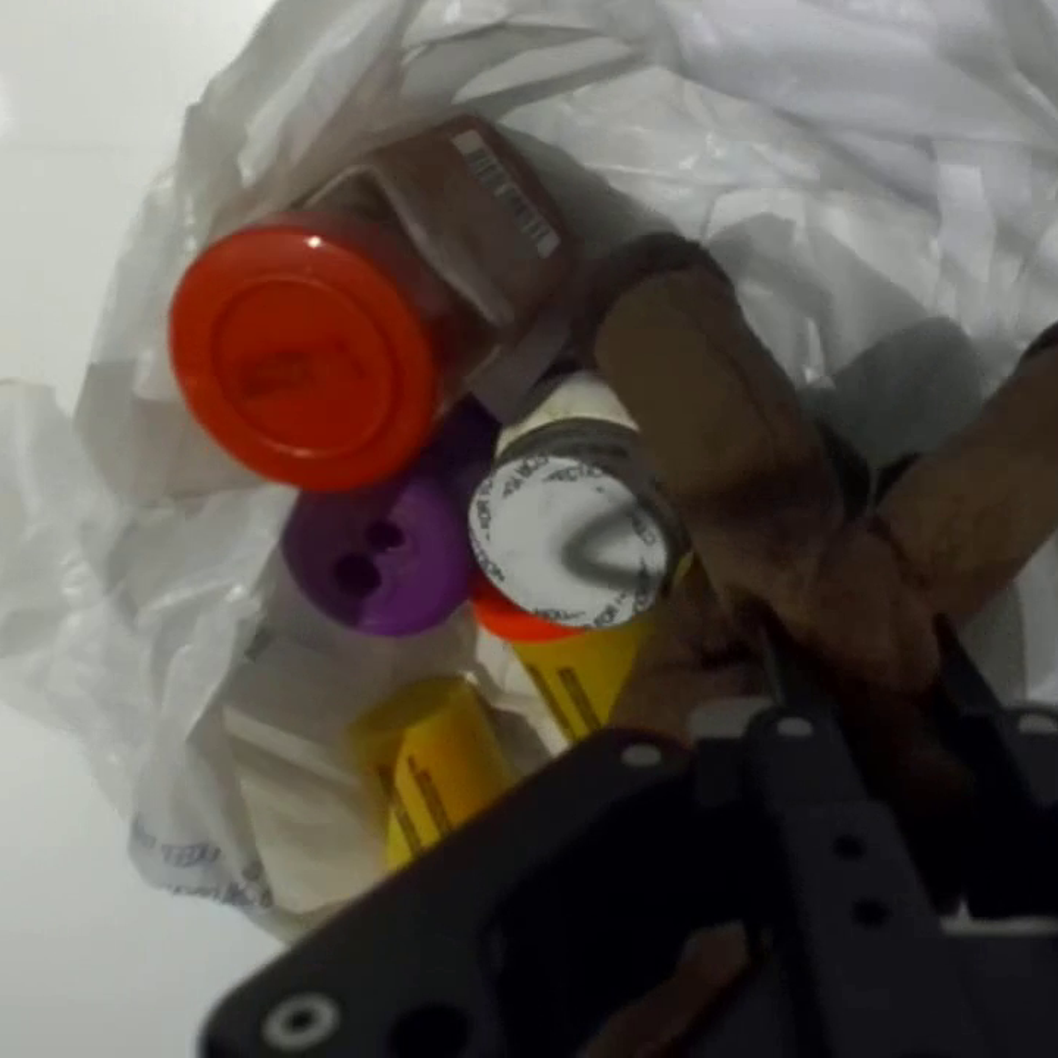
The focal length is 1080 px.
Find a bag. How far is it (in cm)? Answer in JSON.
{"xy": [939, 185], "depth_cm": 23.7}
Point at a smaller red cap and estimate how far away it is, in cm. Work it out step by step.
Position in the image: (306, 369)
Opposite edges: (266, 222), (341, 490)
Span in pixels = sqrt((341 - 266)^2 + (490 - 222)^2) = 278 px
True span ≈ 4.6 cm
Depth = focal length * true span / span in pixels = 1080 * 4.6 / 278 = 17.9 cm
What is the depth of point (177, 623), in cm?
24.7
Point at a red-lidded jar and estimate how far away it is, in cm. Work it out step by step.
Position in the image: (357, 299)
Opposite edges: (308, 198), (437, 418)
Span in pixels = sqrt((437 - 308)^2 + (418 - 198)^2) = 255 px
True span ≈ 4.0 cm
Depth = focal length * true span / span in pixels = 1080 * 4.0 / 255 = 16.9 cm
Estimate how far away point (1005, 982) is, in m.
0.090
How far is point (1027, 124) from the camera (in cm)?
22.9
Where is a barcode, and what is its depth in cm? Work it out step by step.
Position in the image: (488, 171)
Opposite edges: (459, 133), (554, 252)
Span in pixels = sqrt((554 - 459)^2 + (252 - 133)^2) = 152 px
True span ≈ 2.9 cm
Depth = focal length * true span / span in pixels = 1080 * 2.9 / 152 = 20.6 cm
